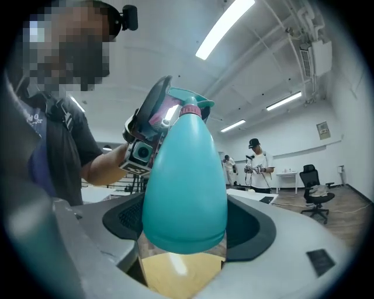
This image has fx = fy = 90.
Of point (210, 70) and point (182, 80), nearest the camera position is point (210, 70).
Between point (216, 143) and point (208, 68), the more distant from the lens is point (216, 143).
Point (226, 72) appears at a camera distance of 2.21 metres.
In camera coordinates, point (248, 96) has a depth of 3.11 metres.
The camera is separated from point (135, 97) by 3.70 metres.
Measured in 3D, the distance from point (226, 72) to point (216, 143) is 5.23 metres.
